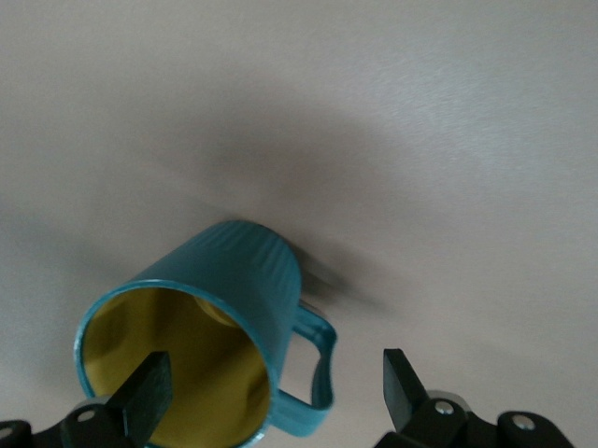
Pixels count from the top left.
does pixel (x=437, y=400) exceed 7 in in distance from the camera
nope

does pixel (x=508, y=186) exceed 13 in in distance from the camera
nope

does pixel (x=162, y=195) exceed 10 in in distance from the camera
nope

